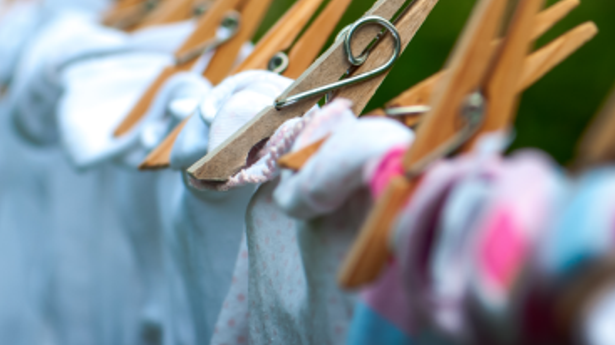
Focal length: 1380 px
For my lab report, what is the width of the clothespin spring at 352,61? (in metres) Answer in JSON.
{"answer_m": 0.011}
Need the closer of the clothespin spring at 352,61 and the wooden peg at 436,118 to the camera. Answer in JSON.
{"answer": "wooden peg"}
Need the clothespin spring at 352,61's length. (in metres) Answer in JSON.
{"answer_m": 0.029}
